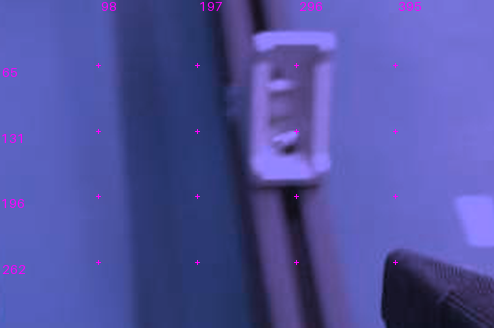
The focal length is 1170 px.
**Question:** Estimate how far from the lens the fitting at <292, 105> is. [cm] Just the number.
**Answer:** 30.8

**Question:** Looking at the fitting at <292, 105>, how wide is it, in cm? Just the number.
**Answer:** 2.1

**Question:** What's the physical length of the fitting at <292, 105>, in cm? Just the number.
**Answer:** 3.8

